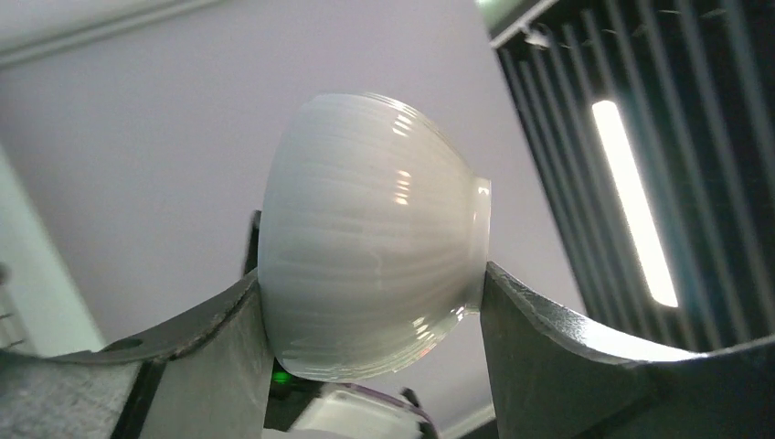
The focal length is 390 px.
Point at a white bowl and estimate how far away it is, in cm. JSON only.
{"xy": [375, 235], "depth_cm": 11.9}
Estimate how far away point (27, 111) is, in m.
0.700
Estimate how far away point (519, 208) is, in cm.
91.5
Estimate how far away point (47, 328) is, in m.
0.556
